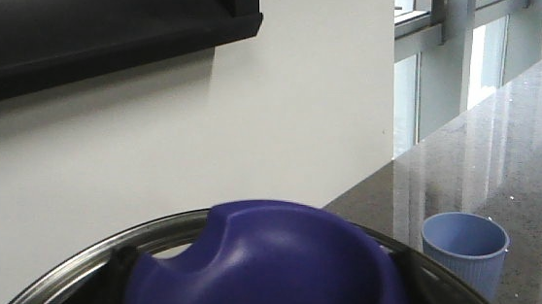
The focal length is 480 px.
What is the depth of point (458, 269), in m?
0.472
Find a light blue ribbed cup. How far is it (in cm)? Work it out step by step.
Location: (469, 244)
Edge pixels: (431, 216), (502, 268)
Size in pixels = √((502 - 431)² + (268 - 216)²) = 88 px
Physical size ≈ 8.7 cm
Depth = focal length · physical size / size in pixels = 480 · 8.7 / 88 = 47.5 cm
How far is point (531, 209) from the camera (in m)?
0.710
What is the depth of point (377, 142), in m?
0.846
